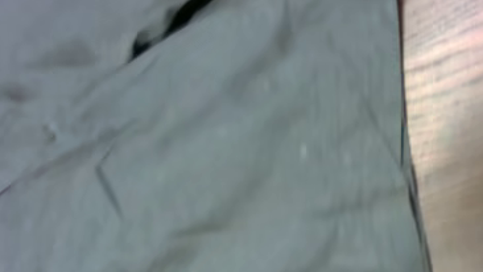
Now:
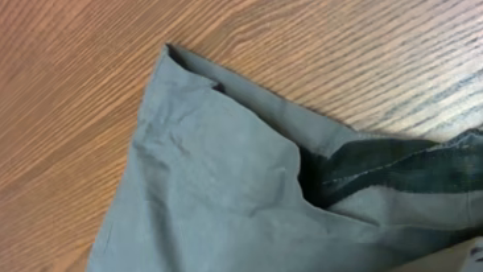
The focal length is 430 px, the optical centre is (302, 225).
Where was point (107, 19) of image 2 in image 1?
out of view
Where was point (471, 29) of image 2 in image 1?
out of view
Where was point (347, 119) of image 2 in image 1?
out of view
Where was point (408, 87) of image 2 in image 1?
out of view
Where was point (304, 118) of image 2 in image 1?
out of view
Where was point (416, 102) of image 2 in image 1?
out of view
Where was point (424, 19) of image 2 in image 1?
out of view
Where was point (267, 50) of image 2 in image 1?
out of view
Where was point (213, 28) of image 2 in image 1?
out of view
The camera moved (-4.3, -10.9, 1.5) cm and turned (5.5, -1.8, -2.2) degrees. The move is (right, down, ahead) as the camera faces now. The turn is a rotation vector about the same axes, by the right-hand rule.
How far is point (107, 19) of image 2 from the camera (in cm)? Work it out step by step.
Same point in image 1: out of view, so can't triangulate
Depth by eye: about 33.7 cm
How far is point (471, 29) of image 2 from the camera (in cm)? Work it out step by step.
Same point in image 1: out of view, so can't triangulate
Depth by eye: about 23.1 cm
